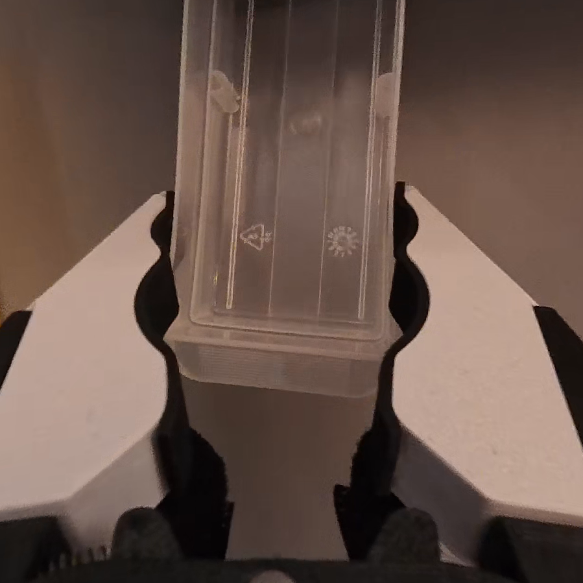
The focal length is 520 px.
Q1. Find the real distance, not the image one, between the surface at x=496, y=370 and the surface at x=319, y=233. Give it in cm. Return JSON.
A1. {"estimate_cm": 7.3}

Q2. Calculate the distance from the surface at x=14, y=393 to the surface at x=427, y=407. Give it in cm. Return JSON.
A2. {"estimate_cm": 6.0}

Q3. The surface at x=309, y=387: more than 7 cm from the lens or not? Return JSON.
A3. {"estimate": true}

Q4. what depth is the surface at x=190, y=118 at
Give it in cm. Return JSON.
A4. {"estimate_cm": 12.9}

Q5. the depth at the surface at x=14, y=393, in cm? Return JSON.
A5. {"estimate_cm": 7.8}

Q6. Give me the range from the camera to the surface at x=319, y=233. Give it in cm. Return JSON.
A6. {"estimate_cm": 14.4}

